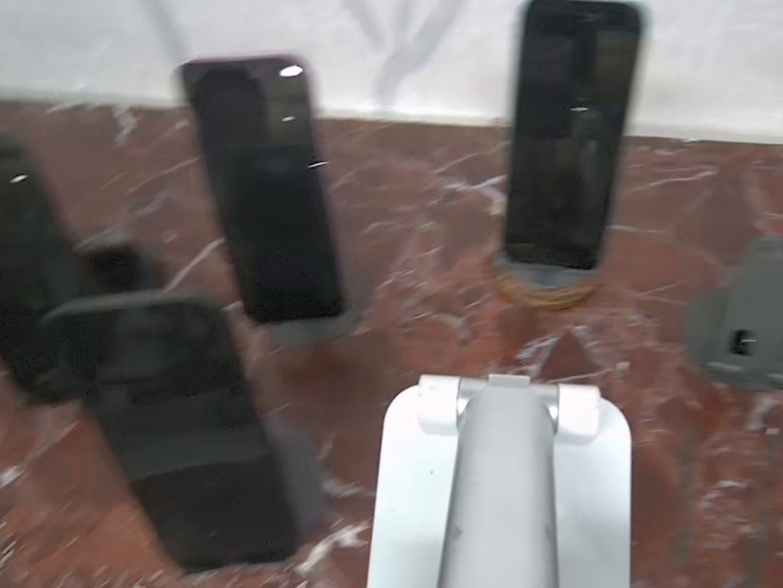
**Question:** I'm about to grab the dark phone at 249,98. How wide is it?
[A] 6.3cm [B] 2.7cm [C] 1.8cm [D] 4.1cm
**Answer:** [A] 6.3cm

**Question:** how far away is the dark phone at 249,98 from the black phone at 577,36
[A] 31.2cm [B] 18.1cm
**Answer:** [B] 18.1cm

